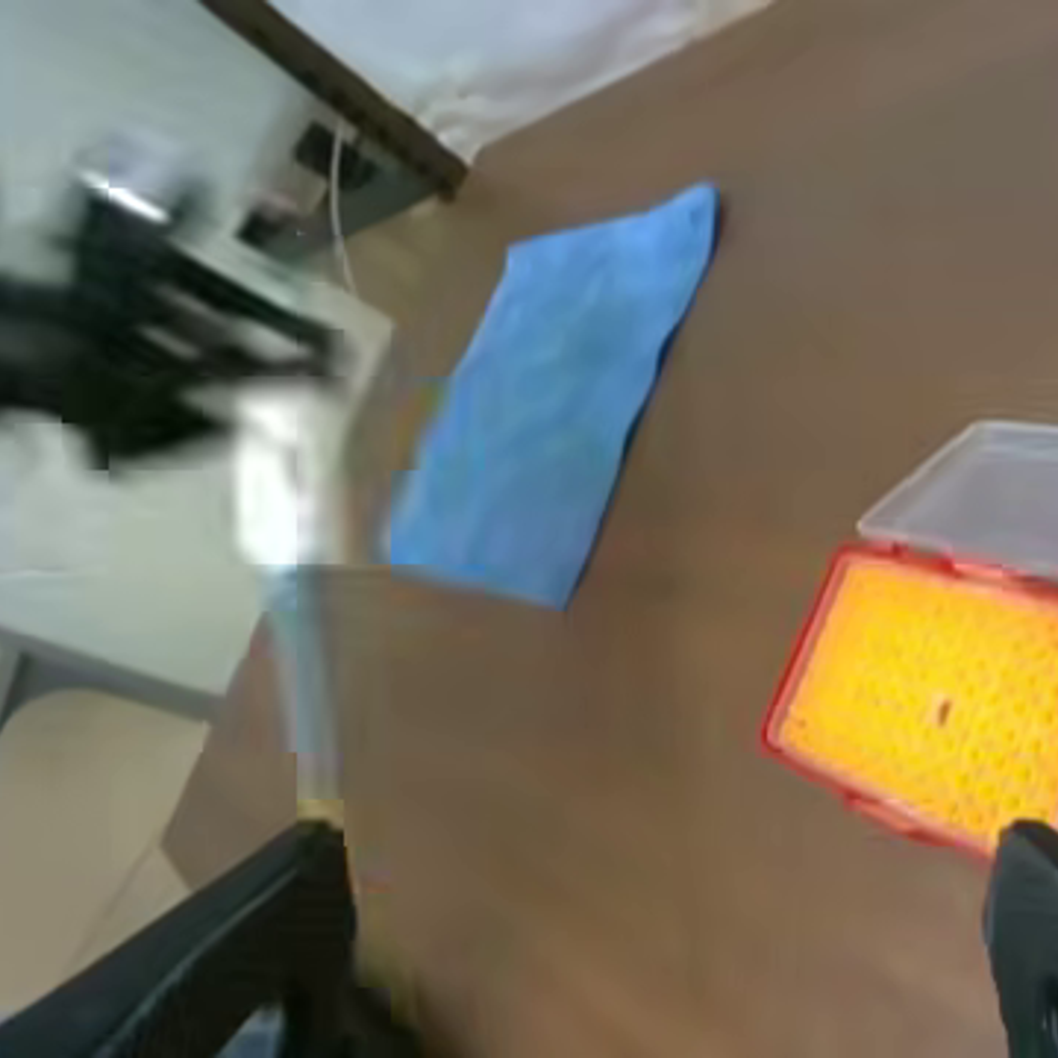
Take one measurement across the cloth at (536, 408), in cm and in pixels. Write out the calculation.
True size: about 29.9 cm
Edges: (466, 582), (615, 217)
Size in the image = sqrt((615 - 466)^2 + (582 - 217)^2) = 394 px
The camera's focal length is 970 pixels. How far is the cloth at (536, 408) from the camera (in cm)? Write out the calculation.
Distance from the camera = focal length * true size / size in the image = 970 * 29.9 / 394 = 73.6 cm
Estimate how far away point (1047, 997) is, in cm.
8.5
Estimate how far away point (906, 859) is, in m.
0.36
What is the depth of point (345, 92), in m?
1.01
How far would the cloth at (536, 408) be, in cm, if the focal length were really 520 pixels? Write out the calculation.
Distance from the camera = focal length * true size / size in the image = 520 * 29.9 / 394 = 39.5 cm
